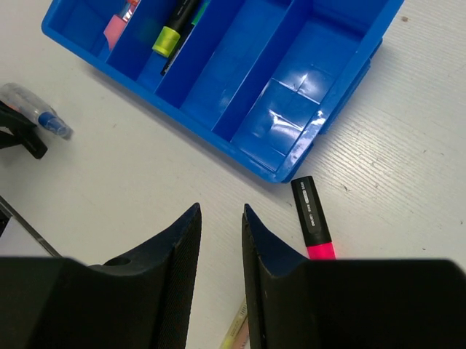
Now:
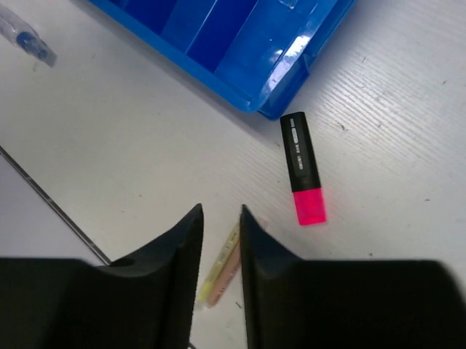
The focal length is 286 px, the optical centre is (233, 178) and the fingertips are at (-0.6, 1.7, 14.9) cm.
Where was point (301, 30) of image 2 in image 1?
[316, 114]
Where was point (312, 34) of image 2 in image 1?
[325, 118]
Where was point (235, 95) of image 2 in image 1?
[260, 168]
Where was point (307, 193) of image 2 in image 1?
[320, 247]
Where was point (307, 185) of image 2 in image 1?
[320, 240]
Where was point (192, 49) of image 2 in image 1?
[217, 126]
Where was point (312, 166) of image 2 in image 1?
[323, 223]
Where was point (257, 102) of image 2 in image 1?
[281, 175]
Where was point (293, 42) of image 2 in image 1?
[309, 124]
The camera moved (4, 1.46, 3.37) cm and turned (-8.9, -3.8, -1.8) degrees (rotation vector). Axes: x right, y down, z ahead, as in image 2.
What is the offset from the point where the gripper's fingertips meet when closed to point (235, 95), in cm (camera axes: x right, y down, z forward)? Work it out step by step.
Match in image 1: (260, 168)
Lens distortion: small
Corrected for the turn = (260, 168) rotated by (8.9, 3.8, 1.8) degrees = (281, 124)
Disparity in x = 281 - 235 = 46 px
Pixels from centre = 281 - 233 = 48 px
Depth = (focal length * move right - pixels from centre * move ahead) / disparity = (286 * 4 - 48 * 3.37) / 46 = (1144 - 161.76) / 46 = 982.24 / 46 = 21.4 cm
Right of the camera = (x - centre x) * depth / focal length = (235 - 233) * 21.4 / 286 = 0.1 cm
Down from the camera = (y - centre y) * depth / focal length = (95 - 178) * 21.4 / 286 = -6.2 cm
From the fingertips = (right, down, depth) - fingertips = (0.1, -6.2, 21.4) - (-0.6, 1.7, 14.9) = (0.7, -7.9, 6.5) cm
Between the fingers? no
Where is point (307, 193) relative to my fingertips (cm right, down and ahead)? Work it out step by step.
Match in image 1: (320, 247)
Lens distortion: small
Corrected for the turn = (320, 247) rotated by (8.9, 3.8, 1.8) degrees = (337, 205)
Disparity in x = 337 - 307 = 30 px
Pixels from centre = 337 - 233 = 104 px
Depth = (focal length * move right - pixels from centre * move ahead) / disparity = (286 * 4 - 104 * 3.37) / 30 = (1144 - 350.48) / 30 = 793.52 / 30 = 26.5 cm
Right of the camera = (x - centre x) * depth / focal length = (307 - 233) * 26.5 / 286 = 6.9 cm
Down from the camera = (y - centre y) * depth / focal length = (193 - 178) * 26.5 / 286 = 1.4 cm
From the fingertips = (right, down, depth) - fingertips = (6.9, 1.4, 26.5) - (-0.6, 1.7, 14.9) = (7.5, -0.3, 11.6) cm
Between the fingers? no
